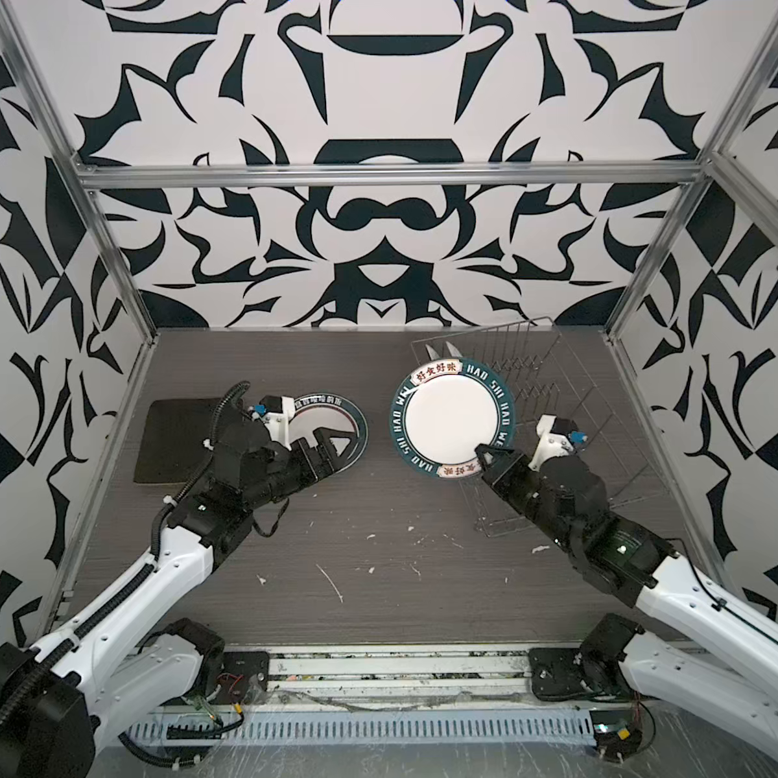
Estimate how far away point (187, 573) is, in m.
0.53
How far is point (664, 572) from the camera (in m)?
0.53
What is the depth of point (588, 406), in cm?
101.2
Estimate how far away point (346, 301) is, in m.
1.24
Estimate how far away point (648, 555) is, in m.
0.54
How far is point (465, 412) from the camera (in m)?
0.81
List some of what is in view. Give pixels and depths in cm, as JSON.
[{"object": "dark square plate", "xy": [160, 418], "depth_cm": 104.9}]
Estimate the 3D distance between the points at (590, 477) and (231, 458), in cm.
41.5
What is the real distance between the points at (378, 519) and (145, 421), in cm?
53.7
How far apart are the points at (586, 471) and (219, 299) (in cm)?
94.9
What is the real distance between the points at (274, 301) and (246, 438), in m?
0.68
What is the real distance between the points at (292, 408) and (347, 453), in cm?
11.0
